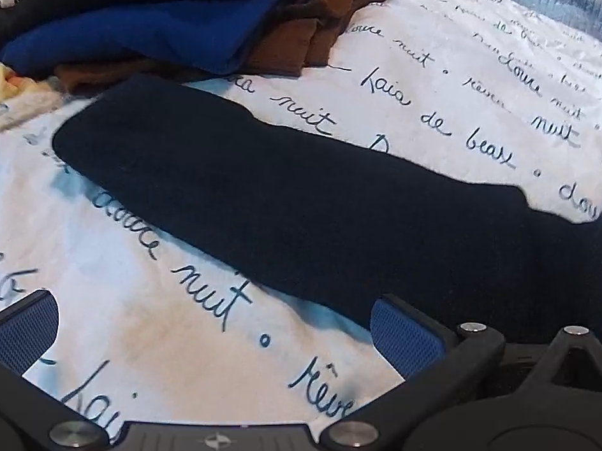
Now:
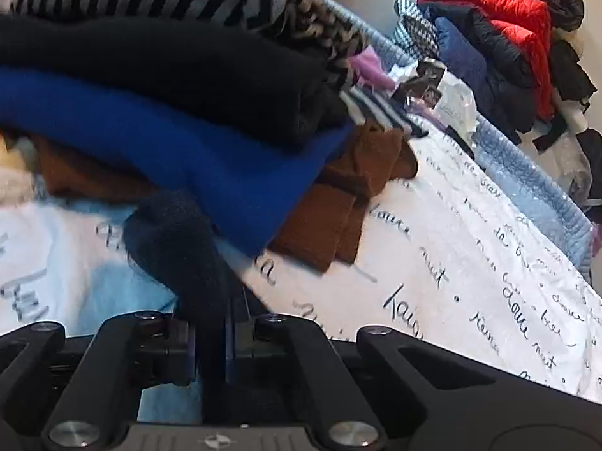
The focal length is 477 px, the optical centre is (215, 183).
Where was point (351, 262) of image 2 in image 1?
[324, 64]
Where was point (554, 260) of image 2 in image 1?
[575, 40]
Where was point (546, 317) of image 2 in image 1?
[566, 80]
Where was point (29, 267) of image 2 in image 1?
hidden
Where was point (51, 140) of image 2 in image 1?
[64, 62]
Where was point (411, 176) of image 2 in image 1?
out of view
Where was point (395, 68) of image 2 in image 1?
out of view
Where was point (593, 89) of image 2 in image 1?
out of view
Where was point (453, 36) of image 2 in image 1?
out of view
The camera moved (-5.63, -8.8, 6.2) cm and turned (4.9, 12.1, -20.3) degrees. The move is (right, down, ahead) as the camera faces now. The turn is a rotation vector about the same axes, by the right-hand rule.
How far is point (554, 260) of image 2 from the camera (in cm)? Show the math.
Same point in image 1: (575, 40)
Lens distortion: too large to triangulate
Estimated depth ~ 49.4 cm
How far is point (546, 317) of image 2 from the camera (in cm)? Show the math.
Same point in image 1: (566, 80)
Lens distortion: too large to triangulate
Estimated depth ~ 37.0 cm
